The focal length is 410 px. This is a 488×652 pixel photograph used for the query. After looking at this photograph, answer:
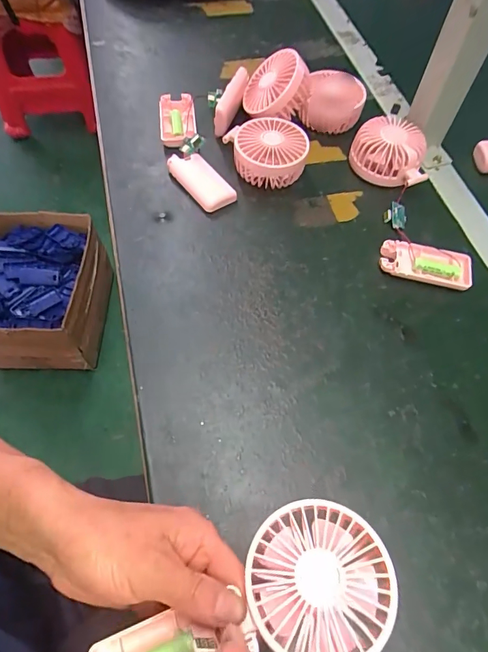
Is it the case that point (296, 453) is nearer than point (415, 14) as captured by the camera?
Yes

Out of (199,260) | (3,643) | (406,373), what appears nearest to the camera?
(3,643)

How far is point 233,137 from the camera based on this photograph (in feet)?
1.628

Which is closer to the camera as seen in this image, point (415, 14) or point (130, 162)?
point (130, 162)

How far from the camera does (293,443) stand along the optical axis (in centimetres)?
35.1

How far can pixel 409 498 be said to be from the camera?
13.02 inches

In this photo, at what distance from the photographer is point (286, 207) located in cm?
48.2

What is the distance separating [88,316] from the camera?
3.528 feet

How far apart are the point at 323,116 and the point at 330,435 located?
0.423 m

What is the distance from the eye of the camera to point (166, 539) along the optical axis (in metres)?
0.247

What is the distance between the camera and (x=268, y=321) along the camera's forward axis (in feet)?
1.333

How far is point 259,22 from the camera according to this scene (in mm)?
704

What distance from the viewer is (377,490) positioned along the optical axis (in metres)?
0.333

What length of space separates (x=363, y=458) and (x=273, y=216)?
10.94 inches

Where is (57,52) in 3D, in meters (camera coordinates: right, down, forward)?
(-0.651, -0.950, 1.414)

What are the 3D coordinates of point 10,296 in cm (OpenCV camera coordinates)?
(-55.9, -7.1, 97.3)

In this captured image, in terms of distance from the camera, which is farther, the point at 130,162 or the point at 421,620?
the point at 130,162

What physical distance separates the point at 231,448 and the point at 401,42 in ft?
4.593

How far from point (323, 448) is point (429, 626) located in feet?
0.462

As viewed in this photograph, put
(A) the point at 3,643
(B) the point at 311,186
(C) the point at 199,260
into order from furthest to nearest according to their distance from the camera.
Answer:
(B) the point at 311,186
(C) the point at 199,260
(A) the point at 3,643

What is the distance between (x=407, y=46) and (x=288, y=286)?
48.97 inches

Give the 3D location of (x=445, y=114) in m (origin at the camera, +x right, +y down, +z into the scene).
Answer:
(0.252, -0.264, 0.507)

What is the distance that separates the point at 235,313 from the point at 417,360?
0.603ft
